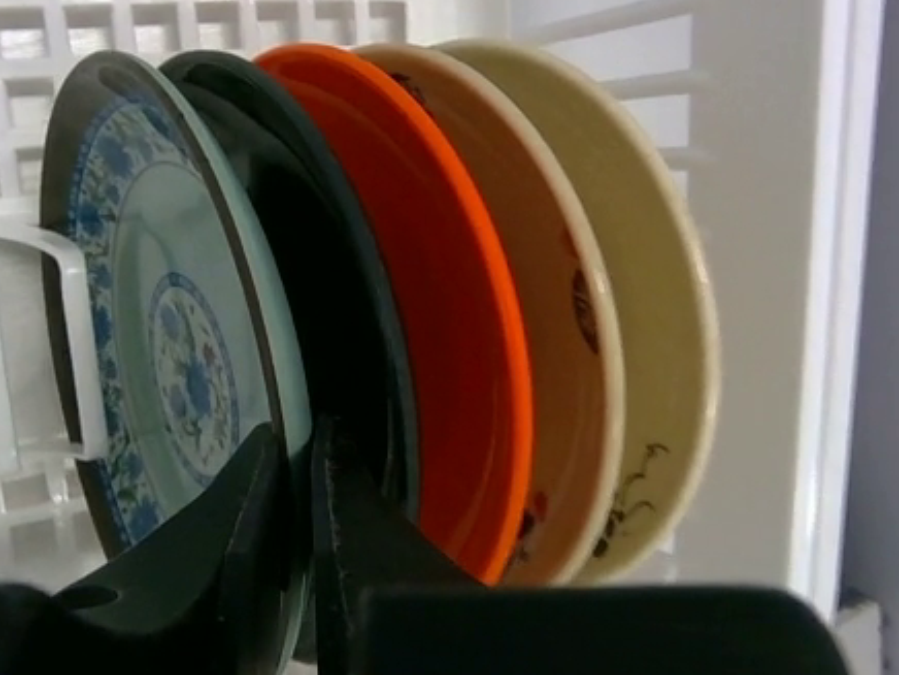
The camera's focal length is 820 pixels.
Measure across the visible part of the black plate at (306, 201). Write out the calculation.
Real size ≈ 9.4 cm
Edge pixels: (224, 53), (419, 495)
Size in pixels = √((419 - 224)² + (495 - 53)²) = 483 px
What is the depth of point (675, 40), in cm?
21.0
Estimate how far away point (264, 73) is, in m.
0.155
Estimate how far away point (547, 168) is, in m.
0.158
